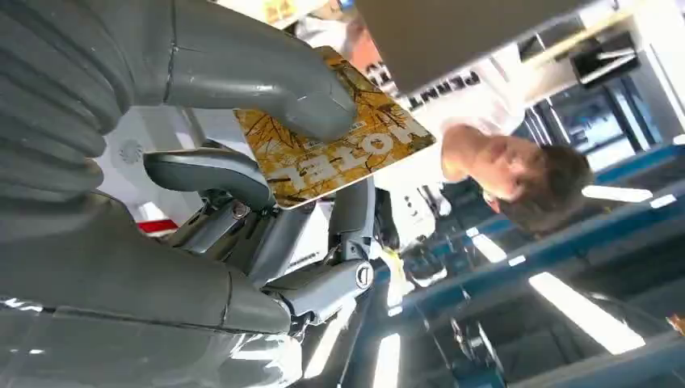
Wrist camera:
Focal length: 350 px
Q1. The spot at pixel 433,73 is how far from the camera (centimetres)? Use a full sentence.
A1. Measured from the camera, the spot at pixel 433,73 is 28.0 cm away.

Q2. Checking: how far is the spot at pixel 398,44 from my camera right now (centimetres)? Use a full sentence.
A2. From the viewpoint of this photo, the spot at pixel 398,44 is 28.3 cm away.

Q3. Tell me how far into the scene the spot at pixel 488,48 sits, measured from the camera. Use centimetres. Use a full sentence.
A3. The spot at pixel 488,48 has a depth from the camera of 26.8 cm.

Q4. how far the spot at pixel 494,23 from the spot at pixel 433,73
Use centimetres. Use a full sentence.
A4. The spot at pixel 494,23 and the spot at pixel 433,73 are 5.7 cm apart.

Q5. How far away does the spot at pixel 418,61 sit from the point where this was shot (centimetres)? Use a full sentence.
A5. By my estimate, the spot at pixel 418,61 is 28.1 cm from the camera.

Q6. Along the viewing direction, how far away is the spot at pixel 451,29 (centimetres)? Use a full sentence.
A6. Relative to the camera, the spot at pixel 451,29 sits at a depth of 27.1 cm.

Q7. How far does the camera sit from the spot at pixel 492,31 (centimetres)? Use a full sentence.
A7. The distance from the camera to the spot at pixel 492,31 is 26.6 cm.

